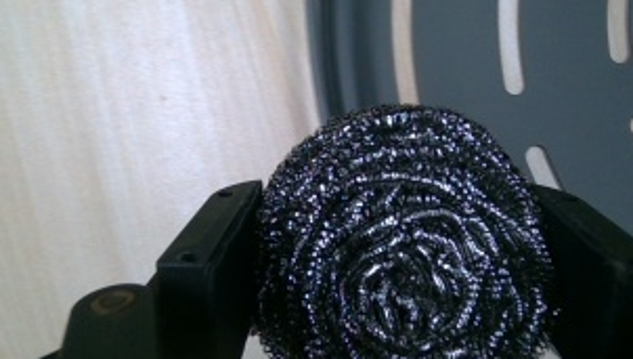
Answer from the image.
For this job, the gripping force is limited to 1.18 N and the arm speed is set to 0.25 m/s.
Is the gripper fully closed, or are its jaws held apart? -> Open, with jaws held apart
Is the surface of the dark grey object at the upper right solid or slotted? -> Slotted
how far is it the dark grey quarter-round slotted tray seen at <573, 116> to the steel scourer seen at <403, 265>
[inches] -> 5.4 inches
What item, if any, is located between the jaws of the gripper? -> A metallic scouring pad
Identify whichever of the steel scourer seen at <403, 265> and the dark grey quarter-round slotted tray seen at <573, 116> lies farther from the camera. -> the dark grey quarter-round slotted tray
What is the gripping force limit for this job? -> The gripping force is limited to 1.18 N.
